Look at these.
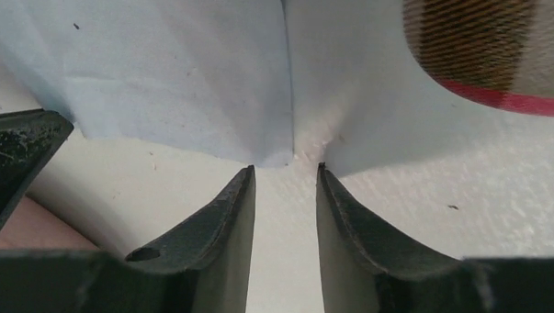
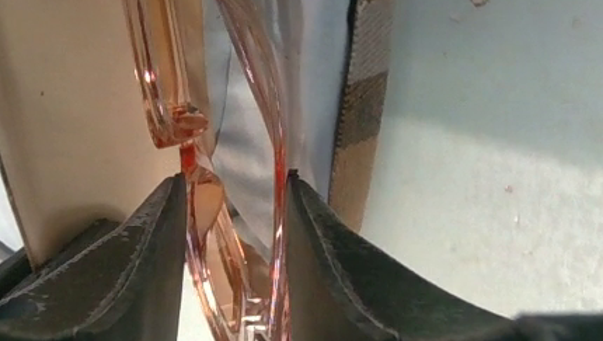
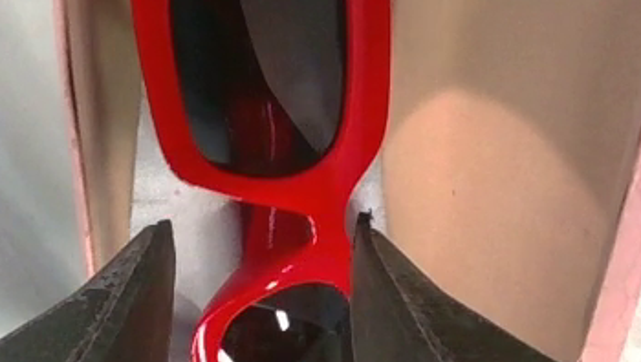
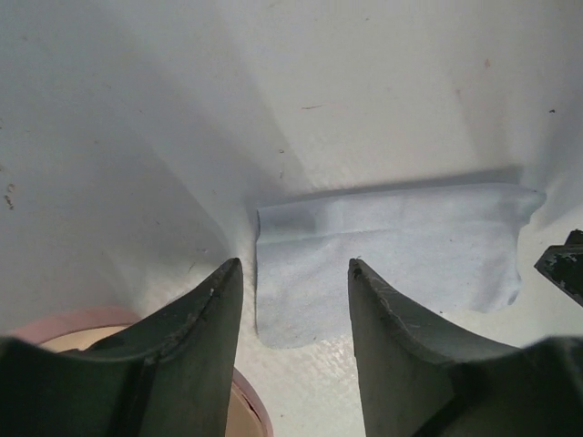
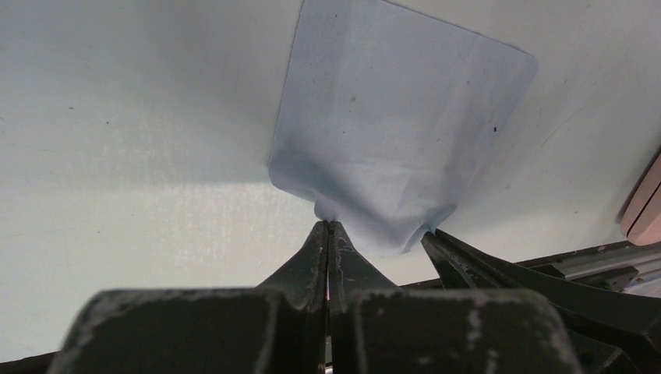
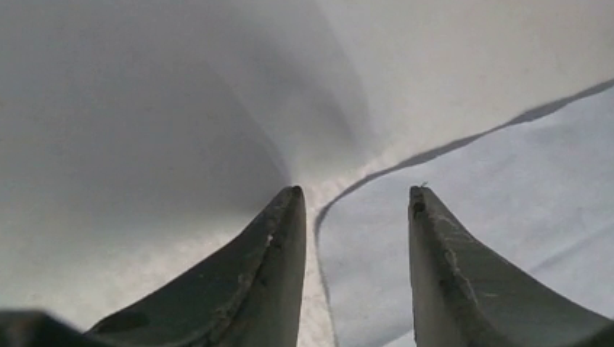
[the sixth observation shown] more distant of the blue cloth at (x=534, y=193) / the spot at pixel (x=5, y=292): the blue cloth at (x=534, y=193)
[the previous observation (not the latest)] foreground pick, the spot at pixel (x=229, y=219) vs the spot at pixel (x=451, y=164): the spot at pixel (x=229, y=219)
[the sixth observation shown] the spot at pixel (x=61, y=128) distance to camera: 0.126 m
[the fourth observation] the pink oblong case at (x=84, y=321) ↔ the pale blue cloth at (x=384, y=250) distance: 0.124 m
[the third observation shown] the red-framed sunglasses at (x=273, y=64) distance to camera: 0.136 m
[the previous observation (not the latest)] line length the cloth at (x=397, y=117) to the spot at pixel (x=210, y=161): 0.092 m
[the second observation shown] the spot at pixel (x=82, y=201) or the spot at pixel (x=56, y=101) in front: the spot at pixel (x=56, y=101)
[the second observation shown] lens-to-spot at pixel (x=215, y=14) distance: 0.160 m
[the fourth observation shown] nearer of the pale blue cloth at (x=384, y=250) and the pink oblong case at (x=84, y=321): the pink oblong case
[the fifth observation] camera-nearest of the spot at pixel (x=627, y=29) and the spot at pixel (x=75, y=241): the spot at pixel (x=75, y=241)
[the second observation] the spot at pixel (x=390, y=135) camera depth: 0.159 m
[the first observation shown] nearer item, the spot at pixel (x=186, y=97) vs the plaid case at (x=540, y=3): the plaid case at (x=540, y=3)
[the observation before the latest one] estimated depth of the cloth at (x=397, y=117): 0.168 m
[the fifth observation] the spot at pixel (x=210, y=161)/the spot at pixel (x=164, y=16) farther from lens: the spot at pixel (x=210, y=161)
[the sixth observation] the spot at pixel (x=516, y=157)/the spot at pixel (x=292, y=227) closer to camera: the spot at pixel (x=292, y=227)
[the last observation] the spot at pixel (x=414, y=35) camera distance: 0.148 m
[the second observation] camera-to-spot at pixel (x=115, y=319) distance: 0.068 m
